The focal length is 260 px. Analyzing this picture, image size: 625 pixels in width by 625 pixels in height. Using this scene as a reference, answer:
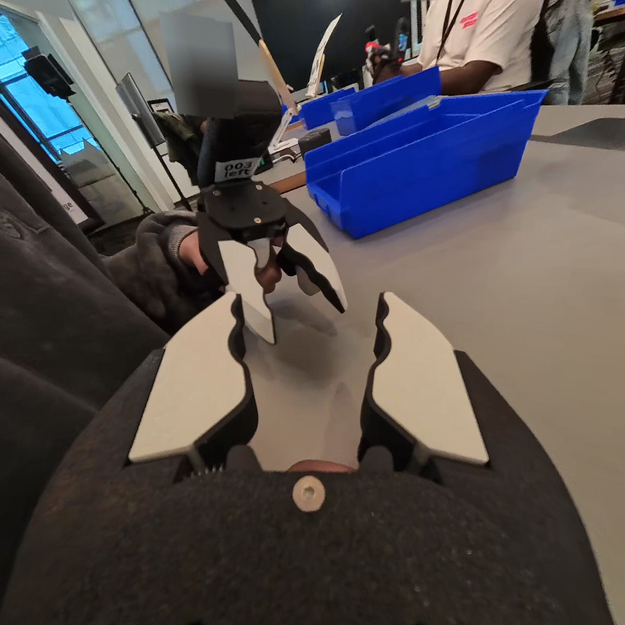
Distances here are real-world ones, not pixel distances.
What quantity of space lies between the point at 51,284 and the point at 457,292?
33.6 cm

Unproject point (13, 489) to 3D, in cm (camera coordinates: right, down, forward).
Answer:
(-13.6, 8.1, 12.0)

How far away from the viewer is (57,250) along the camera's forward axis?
206mm

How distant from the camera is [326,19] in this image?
283.8 centimetres

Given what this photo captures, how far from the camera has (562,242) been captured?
0.270m

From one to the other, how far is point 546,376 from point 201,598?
227 millimetres

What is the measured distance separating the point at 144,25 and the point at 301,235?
216.48 inches

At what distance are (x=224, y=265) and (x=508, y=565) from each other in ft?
0.672

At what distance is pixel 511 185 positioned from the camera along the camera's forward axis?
0.386 meters

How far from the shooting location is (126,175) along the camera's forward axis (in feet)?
13.460

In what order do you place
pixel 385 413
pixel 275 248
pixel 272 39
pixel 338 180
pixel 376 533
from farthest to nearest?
pixel 272 39, pixel 338 180, pixel 275 248, pixel 385 413, pixel 376 533

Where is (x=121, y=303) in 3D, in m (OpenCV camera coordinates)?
(-0.169, -0.008, 0.232)

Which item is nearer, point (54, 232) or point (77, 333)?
point (77, 333)

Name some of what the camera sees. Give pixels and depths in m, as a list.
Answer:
- big blue plastic bin (423, 169): 0.351 m
- wide pale grey tabletop (473, 304): 0.245 m
- white shirt (473, 44): 0.911 m
- dark grey sleeve (159, 250): 0.283 m

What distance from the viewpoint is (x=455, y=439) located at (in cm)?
6.3

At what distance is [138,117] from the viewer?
1508 mm

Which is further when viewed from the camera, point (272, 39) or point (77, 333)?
point (272, 39)

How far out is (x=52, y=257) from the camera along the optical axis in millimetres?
200
